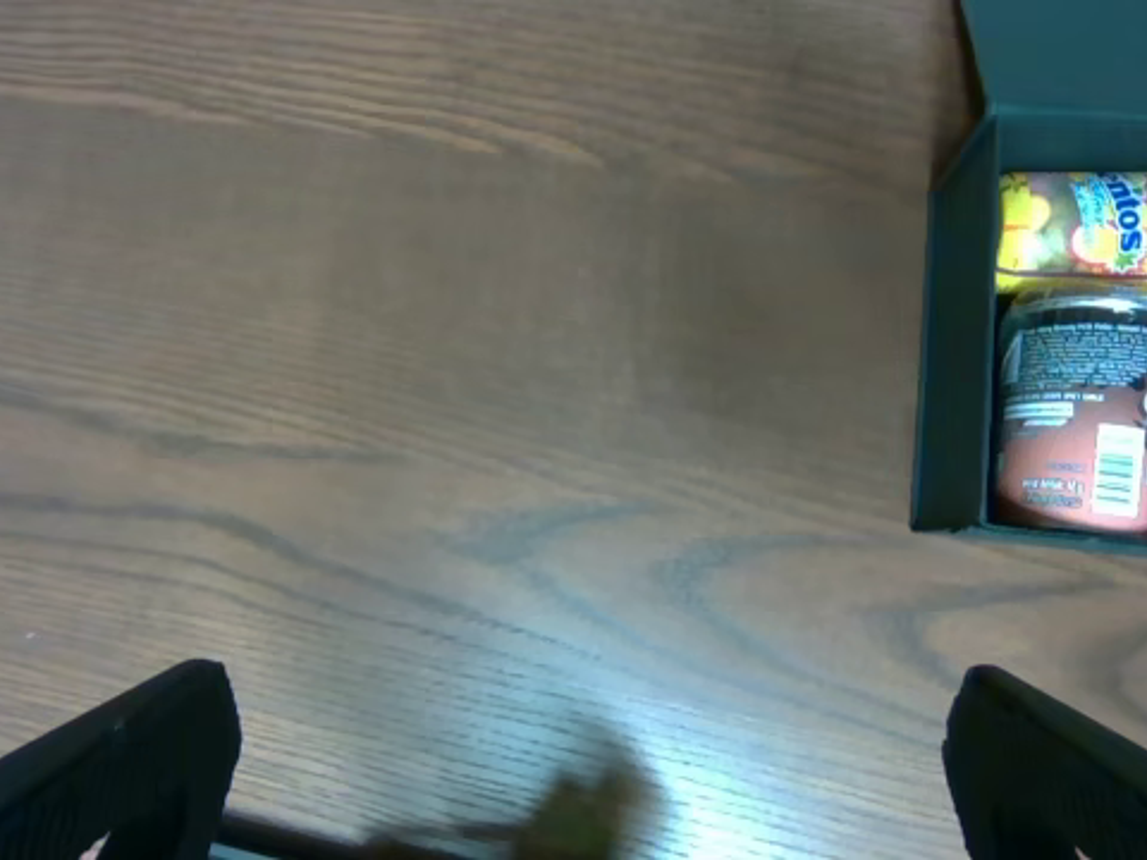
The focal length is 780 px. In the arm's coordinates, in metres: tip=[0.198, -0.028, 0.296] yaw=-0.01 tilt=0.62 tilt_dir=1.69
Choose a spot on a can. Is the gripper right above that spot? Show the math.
Can: at (1086, 338)
Where the gripper would land: (635, 590)
Offset right in the image: about 0.194 m
Offset up in the image: about 0.112 m
Image right, in the arm's axes = (cos(yaw), sin(yaw)) = (cos(-0.01), sin(-0.01)) = (1.000, -0.010)
Image up, in the arm's axes = (-sin(yaw), cos(yaw)) = (0.010, 1.000)
Move = offset right * image right + offset up * image up = 0.194 * (1.000, -0.010) + 0.112 * (0.010, 1.000) = (0.195, 0.110) m
Target = tip + move = (0.198, -0.028) + (0.195, 0.110) = (0.393, 0.082) m
Distance to move = sqrt(0.195^2 + 0.110^2) = 0.224 m
Lined up (within 0.02 m)? 0.224 >= 0.02, so no
